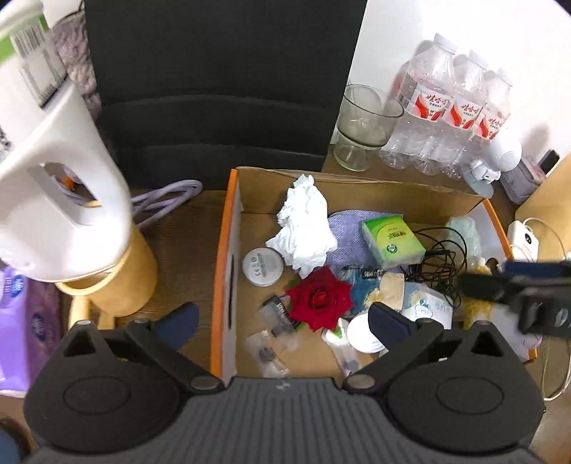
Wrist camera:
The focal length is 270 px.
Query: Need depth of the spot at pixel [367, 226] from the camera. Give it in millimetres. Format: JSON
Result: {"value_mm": 284}
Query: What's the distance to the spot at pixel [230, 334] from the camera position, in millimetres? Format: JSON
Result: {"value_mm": 207}
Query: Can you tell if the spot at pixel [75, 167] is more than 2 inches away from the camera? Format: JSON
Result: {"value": true}
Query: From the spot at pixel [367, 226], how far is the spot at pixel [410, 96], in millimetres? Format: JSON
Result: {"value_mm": 185}
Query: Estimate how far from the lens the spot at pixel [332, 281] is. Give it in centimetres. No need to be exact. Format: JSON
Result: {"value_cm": 25}
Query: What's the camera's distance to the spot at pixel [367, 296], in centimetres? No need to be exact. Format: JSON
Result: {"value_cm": 24}
